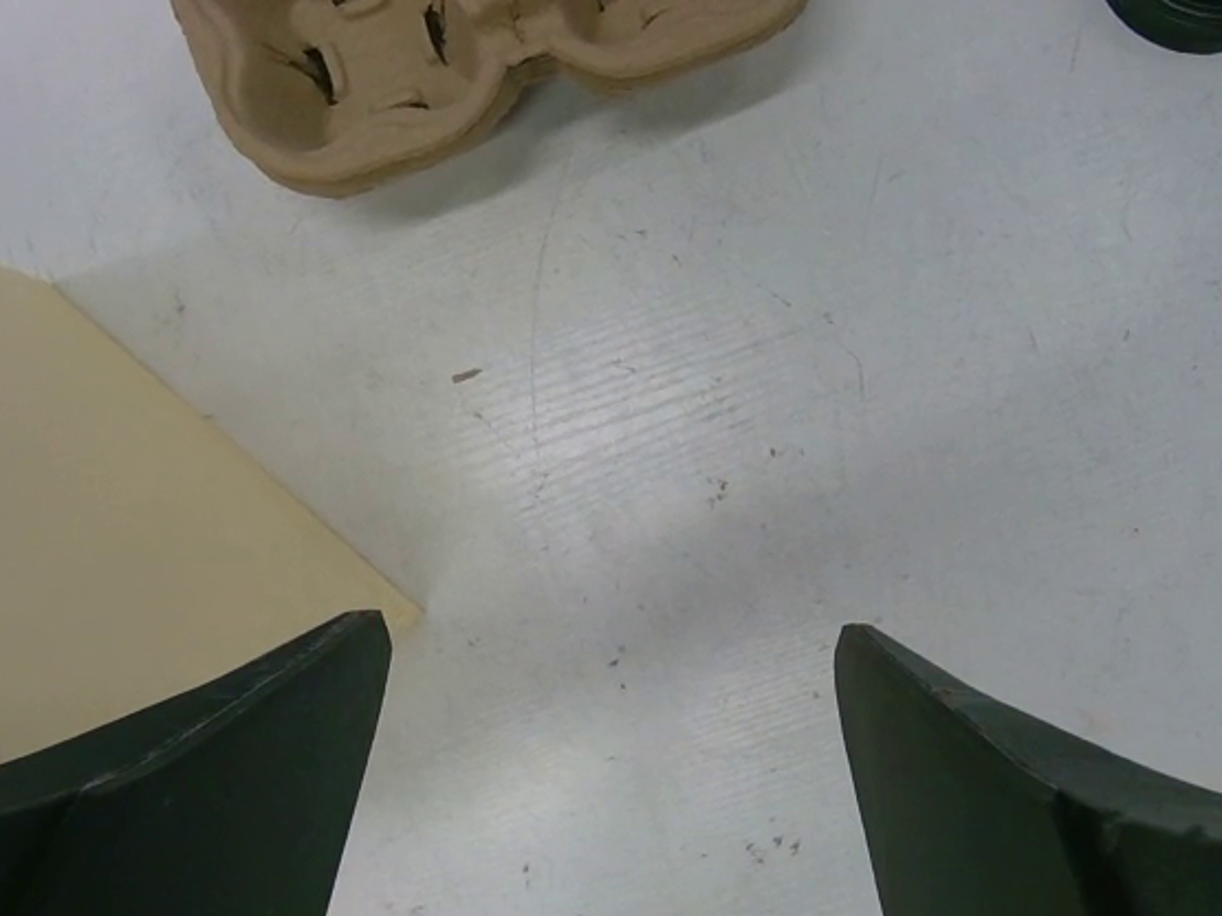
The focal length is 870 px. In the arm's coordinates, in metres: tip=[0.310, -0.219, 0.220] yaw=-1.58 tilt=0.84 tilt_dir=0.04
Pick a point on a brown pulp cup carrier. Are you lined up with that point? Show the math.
Brown pulp cup carrier: pixel (340, 93)
Where the gripper would land if lowered straight down: (653, 555)
Error right in the picture ≈ -0.119 m
Error up in the picture ≈ 0.174 m
Picture right, in the arm's axes = (cos(yaw), sin(yaw)) = (cos(-1.58), sin(-1.58)) = (-0.009, -1.000)
Picture up, in the arm's axes = (-sin(yaw), cos(yaw)) = (1.000, -0.009)
Move = error right × picture right + error up × picture up = -0.119 × (-0.009, -1.000) + 0.174 × (1.000, -0.009) = (0.175, 0.117) m
New position = tip + move = (0.310, -0.219) + (0.175, 0.117) = (0.485, -0.102) m
Length of the move = √(0.175² + 0.117²) = 0.211 m
Lined up (within 0.02 m)? 0.211 ≥ 0.02, so no
